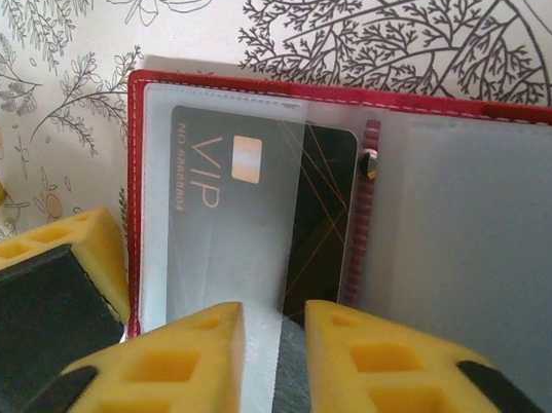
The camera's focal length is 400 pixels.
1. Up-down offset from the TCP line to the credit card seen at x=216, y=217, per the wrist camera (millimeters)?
9mm up.
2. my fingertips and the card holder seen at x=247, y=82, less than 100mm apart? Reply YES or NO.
YES.
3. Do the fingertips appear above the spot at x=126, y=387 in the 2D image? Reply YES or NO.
YES.
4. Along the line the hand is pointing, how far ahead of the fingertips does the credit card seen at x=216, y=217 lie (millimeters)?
30mm.
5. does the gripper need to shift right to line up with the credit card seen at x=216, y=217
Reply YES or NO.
NO.
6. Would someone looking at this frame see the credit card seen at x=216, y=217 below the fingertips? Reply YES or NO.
NO.
